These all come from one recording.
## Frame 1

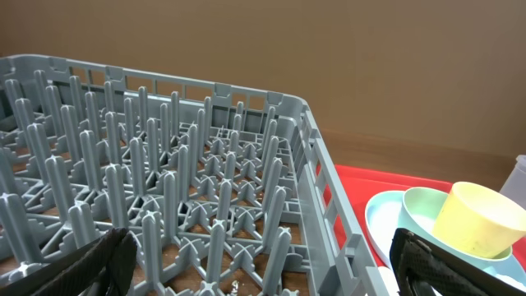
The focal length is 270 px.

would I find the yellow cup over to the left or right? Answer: Right
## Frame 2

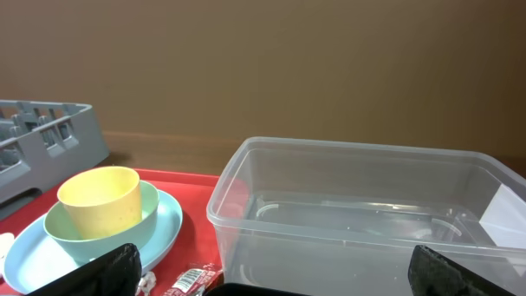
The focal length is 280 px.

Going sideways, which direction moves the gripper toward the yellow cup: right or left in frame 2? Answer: Left
